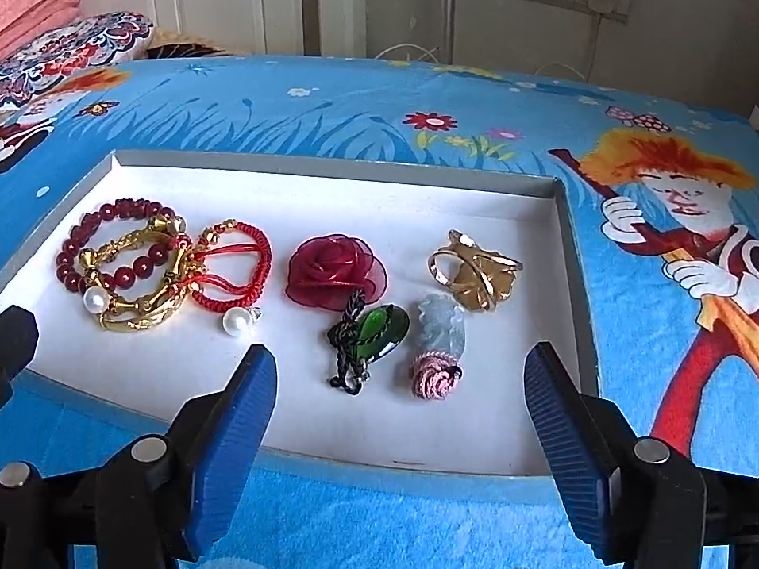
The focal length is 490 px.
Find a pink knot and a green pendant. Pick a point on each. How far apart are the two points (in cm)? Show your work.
Pink knot: at (434, 374), depth ~ 18.1 cm
Green pendant: at (386, 324), depth ~ 21.3 cm
Offset across the image ~ 2.4 cm
Depth offset = 21.3 - 18.1 = 3.2 cm
Straight-line distance = sqrt(offset across the image**2 + depth offset**2) = sqrt(2.4**2 + 3.2**2) = 4.0 cm
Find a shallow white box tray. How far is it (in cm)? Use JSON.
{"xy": [478, 431], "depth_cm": 18.1}
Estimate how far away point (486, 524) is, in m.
0.15
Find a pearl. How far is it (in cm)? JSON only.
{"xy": [94, 298], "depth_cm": 20.7}
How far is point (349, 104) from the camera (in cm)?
40.4
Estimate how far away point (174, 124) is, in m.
0.38
